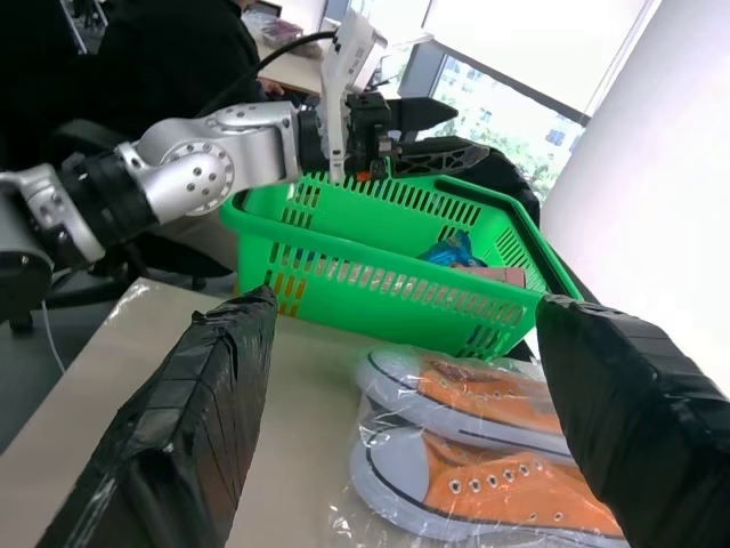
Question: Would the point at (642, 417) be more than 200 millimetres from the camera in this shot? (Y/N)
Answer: N

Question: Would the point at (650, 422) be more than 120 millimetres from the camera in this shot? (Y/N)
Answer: N

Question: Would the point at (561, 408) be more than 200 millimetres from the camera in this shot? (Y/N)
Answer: N

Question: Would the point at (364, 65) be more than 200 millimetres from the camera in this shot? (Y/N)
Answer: Y

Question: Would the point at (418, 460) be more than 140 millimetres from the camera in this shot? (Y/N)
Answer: Y

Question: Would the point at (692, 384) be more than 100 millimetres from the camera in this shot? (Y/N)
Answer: N

